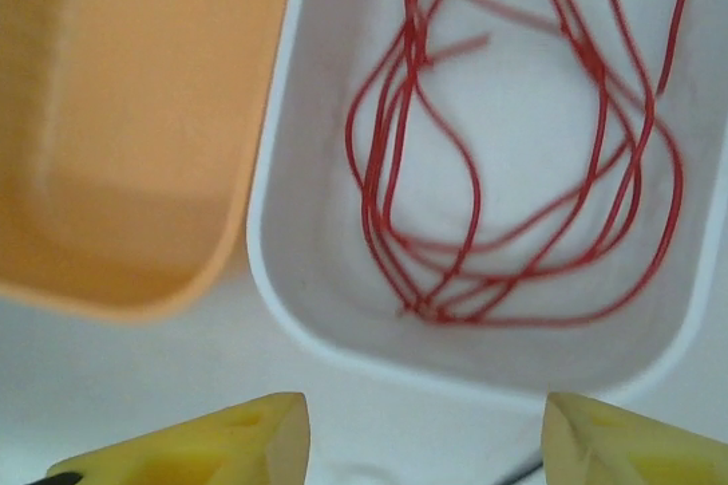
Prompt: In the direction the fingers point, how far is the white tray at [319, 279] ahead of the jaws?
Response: 13.5 centimeters.

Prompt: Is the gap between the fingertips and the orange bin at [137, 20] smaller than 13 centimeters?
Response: No.

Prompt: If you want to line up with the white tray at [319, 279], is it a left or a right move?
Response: Left.

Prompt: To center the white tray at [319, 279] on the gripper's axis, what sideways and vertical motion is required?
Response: Left 4.8 centimeters, then down 5.4 centimeters.

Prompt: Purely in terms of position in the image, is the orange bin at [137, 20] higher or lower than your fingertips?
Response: Higher.

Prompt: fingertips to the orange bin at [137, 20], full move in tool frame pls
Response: Left 15.0 centimeters, then up 4.8 centimeters, then forward 22.1 centimeters.

